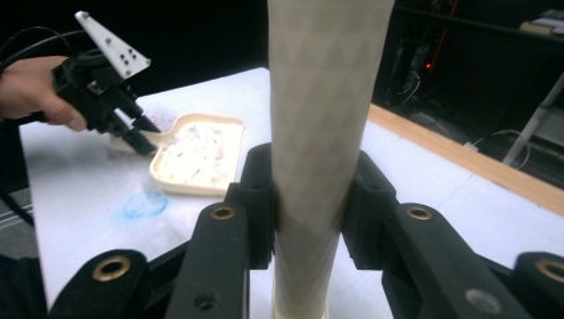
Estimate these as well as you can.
I'm checking: the pale brush handle at [319, 133] further than 0.042 metres from the camera?
(1) Yes
(2) No
Answer:
1
Report the depth value at the dustpan at [194, 156].
(1) 0.418 metres
(2) 0.045 metres
(3) 0.199 metres
(4) 0.095 metres
Answer:
1
i need the depth for the surface at [202, 239]
(1) 0.062 metres
(2) 0.188 metres
(3) 0.108 metres
Answer:
1
Which one is less deep in the scene, the surface at [64, 81] or the surface at [478, 101]?
(1) the surface at [64, 81]
(2) the surface at [478, 101]
Answer:
1
how far away is the surface at [398, 68] from the camera in this shot
(1) 2.429 metres
(2) 1.729 metres
Answer:
2
Guess how far the surface at [208, 138] is from the lens.
(1) 0.250 metres
(2) 0.445 metres
Answer:
2
If I'm looking through this camera, how far away is the surface at [244, 59]?
(1) 1.449 metres
(2) 2.750 metres
Answer:
1
The surface at [174, 230] — depth?
(1) 0.146 metres
(2) 0.313 metres
Answer:
2
